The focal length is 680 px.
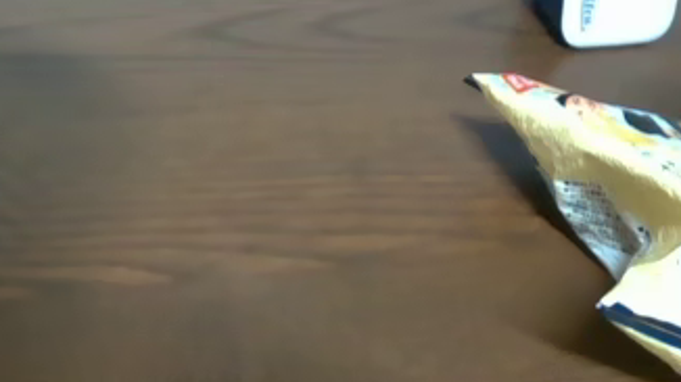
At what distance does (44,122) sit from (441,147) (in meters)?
0.24

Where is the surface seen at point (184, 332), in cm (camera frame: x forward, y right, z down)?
(29.4, -6.6, 6.1)

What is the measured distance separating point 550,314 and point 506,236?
52 mm

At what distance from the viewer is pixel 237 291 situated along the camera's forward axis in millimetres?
312

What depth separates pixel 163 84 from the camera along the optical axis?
45.2cm

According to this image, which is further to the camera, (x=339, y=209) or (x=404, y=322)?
(x=339, y=209)

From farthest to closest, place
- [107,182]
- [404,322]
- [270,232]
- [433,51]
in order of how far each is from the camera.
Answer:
[433,51] > [107,182] > [270,232] > [404,322]

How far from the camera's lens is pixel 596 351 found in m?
0.28

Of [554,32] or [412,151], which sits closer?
[412,151]

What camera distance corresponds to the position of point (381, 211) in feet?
1.15

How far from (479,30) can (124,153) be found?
268 mm

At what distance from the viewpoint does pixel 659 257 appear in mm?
253

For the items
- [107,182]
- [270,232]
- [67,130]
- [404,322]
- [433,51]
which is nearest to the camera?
[404,322]

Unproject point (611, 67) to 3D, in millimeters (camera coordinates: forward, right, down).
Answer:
(459, 187, -85)

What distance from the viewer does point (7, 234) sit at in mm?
345

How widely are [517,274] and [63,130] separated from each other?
276mm

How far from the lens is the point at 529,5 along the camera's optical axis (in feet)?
1.76

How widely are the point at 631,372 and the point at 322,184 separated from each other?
0.596ft

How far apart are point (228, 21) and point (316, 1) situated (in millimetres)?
74

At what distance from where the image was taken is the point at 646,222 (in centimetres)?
27.6

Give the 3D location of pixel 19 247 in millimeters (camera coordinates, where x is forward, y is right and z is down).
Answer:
(338, -155, 28)

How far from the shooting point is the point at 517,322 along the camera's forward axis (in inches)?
11.50

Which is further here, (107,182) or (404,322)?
(107,182)
